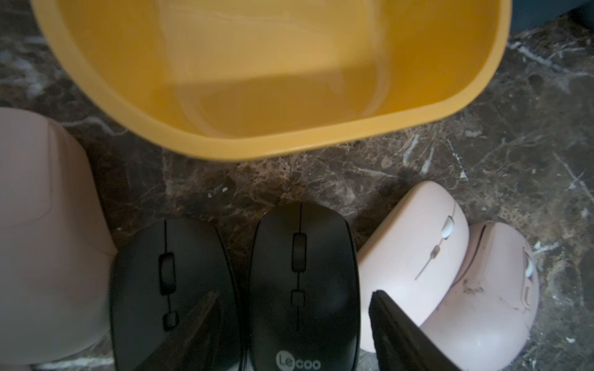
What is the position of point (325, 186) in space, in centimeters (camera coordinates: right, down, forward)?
(2.1, 0.1, 13.7)

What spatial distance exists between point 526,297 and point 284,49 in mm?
204

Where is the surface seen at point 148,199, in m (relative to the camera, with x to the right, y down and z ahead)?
(-0.082, 0.007, 0.116)

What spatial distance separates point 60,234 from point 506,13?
0.198m

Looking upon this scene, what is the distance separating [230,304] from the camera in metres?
0.102

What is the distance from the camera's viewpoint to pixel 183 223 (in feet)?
0.352

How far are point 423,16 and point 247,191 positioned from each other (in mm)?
135

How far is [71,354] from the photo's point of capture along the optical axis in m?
0.108

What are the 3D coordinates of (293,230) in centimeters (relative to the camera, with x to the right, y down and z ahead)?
(0.0, 2.1, 10.6)

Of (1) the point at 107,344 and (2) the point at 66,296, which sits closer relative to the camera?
(2) the point at 66,296

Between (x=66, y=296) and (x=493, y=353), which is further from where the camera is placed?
(x=493, y=353)

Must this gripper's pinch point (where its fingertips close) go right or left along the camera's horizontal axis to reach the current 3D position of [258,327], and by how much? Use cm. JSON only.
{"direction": "left", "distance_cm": 1.7}

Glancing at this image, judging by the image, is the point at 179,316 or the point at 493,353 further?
the point at 493,353

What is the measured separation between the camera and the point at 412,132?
5.94 inches

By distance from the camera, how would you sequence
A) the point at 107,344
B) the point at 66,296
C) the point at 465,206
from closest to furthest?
the point at 66,296 < the point at 107,344 < the point at 465,206

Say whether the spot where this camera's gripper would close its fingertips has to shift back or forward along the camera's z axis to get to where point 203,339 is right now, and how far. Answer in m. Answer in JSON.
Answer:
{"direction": "back", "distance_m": 0.017}

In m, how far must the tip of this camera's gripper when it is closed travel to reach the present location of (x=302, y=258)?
0.019

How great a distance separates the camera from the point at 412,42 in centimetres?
12.1

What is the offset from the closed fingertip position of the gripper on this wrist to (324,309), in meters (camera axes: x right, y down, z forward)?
(0.014, 0.003, 0.000)

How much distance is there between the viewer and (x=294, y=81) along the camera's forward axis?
0.133 meters

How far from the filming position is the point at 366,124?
71 mm

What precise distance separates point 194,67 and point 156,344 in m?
0.133

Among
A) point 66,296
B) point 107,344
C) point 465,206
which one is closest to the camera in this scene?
point 66,296

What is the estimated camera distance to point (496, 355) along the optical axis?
119 mm

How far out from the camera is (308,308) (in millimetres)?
96

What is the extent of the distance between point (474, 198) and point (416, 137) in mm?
66

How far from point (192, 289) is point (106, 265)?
42 mm
